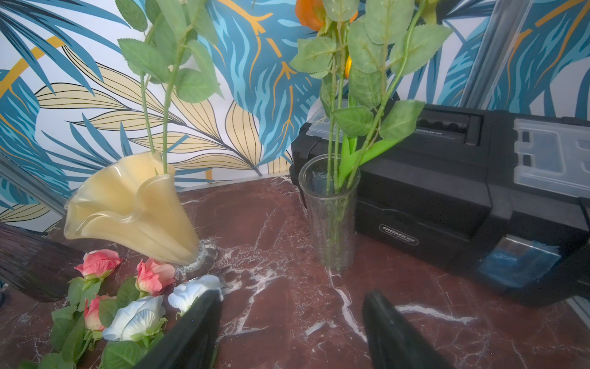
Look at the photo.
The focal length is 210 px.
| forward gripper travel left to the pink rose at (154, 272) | 213 mm. |
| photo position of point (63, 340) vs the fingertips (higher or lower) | Lower. |
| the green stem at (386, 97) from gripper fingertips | 196 mm. |
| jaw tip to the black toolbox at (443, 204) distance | 258 mm. |
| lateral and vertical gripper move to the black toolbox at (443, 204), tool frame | Right 193 mm; down 53 mm. |
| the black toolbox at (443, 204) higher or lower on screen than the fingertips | Higher. |
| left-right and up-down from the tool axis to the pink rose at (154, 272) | Left 257 mm; down 229 mm. |
